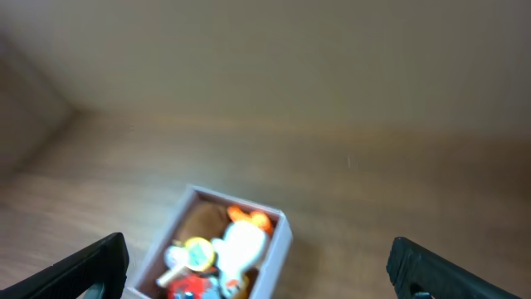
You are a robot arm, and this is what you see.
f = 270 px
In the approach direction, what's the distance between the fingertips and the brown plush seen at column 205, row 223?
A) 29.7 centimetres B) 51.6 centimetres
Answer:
A
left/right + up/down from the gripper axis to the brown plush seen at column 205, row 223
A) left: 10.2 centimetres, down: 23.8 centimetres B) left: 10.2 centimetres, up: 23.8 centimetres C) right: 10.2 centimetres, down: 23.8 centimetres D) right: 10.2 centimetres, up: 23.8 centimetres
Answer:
A
